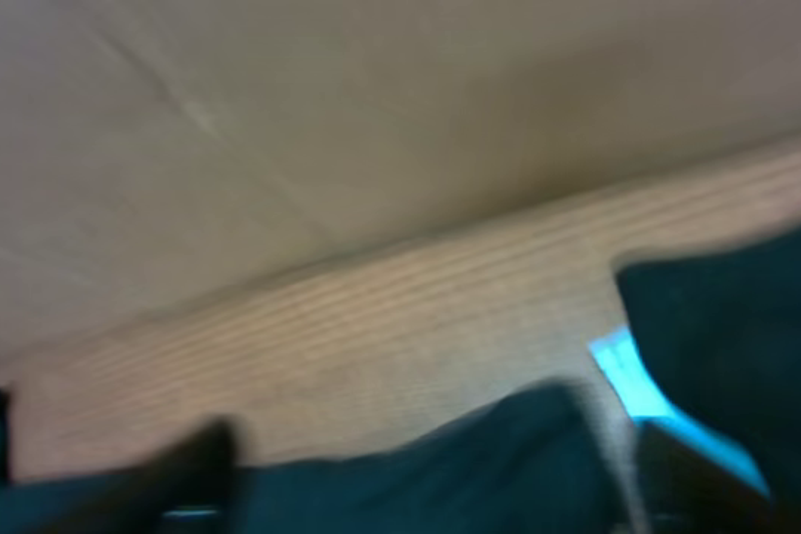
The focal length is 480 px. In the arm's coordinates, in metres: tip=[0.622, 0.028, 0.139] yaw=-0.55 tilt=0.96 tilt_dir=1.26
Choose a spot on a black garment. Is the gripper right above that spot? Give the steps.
Black garment: at (772, 321)
Going straight down, the gripper lands at: (537, 485)
Error right in the picture: about 0.107 m
Error up in the picture: about 0.062 m
Picture right, in the arm's axes = (cos(yaw), sin(yaw)) = (cos(-0.55), sin(-0.55)) = (0.853, -0.523)
Picture up, in the arm's axes = (-sin(yaw), cos(yaw)) = (0.523, 0.853)
Move = error right * picture right + error up * picture up = 0.107 * (0.853, -0.523) + 0.062 * (0.523, 0.853) = (0.124, -0.003) m
New position = tip + move = (0.622, 0.028) + (0.124, -0.003) = (0.746, 0.025) m
Distance to move = sqrt(0.124^2 + (-0.003)^2) = 0.124 m
Lined up (within 0.02 m)? 0.124 >= 0.02, so no
